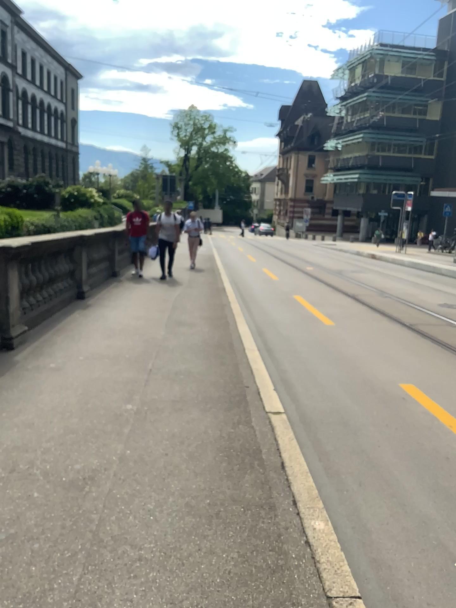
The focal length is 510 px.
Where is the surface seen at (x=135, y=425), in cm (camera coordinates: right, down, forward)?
(-67, 93, 371)

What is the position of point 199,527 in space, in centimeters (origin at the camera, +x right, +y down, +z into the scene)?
(-14, 113, 252)

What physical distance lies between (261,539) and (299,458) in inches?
38.5

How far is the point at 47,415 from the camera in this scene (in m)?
3.77

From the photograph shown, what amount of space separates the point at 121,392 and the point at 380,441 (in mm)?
2152

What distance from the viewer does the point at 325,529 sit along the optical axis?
8.48 feet

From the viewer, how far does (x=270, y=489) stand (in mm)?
2951

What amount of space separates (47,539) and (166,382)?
95.0 inches

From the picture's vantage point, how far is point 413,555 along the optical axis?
8.41 feet

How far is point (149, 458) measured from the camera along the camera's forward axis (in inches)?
126

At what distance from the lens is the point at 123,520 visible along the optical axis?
2537 mm

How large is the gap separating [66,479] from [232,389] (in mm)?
2064

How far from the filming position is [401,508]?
2984 millimetres

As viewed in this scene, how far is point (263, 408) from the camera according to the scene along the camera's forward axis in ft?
13.8

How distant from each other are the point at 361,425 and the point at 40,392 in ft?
8.79

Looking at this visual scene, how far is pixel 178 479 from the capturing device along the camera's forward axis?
9.74 feet

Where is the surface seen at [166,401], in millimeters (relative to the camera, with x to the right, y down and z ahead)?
(-505, 864, 4246)
